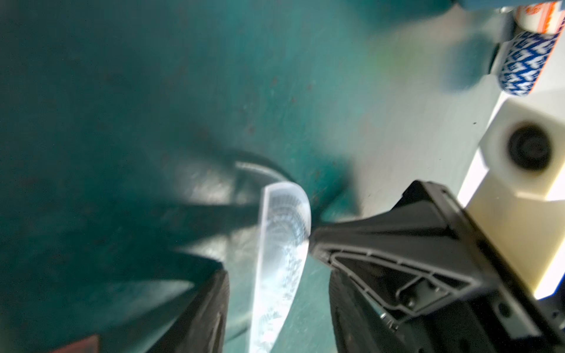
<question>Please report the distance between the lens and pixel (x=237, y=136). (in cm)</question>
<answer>7.8 cm</answer>
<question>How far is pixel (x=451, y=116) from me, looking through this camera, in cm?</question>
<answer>27.2 cm</answer>
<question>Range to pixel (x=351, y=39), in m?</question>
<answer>0.103 m</answer>
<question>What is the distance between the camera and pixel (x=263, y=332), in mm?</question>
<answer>126 mm</answer>
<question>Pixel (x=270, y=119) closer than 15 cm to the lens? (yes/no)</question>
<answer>yes</answer>
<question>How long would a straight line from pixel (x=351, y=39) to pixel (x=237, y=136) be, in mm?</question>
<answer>79 mm</answer>
